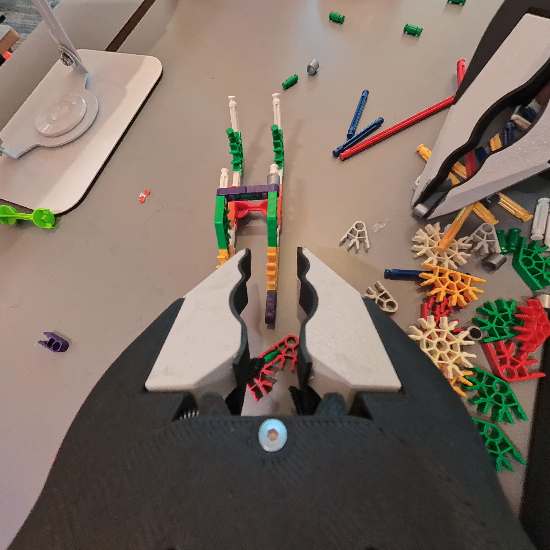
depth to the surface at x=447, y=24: 23.6 centimetres
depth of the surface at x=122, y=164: 24.4 centimetres
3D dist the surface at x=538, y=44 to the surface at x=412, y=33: 18.5 centimetres
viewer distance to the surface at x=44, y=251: 22.4 centimetres
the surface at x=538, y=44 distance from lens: 11.4 centimetres
